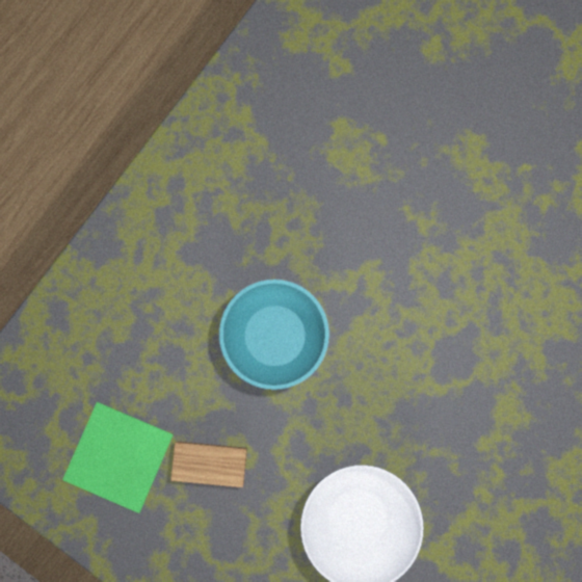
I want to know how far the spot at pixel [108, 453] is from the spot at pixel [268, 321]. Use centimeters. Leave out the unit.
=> 20.3
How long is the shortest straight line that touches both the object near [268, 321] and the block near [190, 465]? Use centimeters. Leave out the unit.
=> 6.6
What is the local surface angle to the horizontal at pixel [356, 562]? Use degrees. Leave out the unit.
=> 46
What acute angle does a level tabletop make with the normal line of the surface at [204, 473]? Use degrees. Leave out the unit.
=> 90
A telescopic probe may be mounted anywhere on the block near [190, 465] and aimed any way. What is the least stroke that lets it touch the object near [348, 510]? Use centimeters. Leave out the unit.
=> 6.4
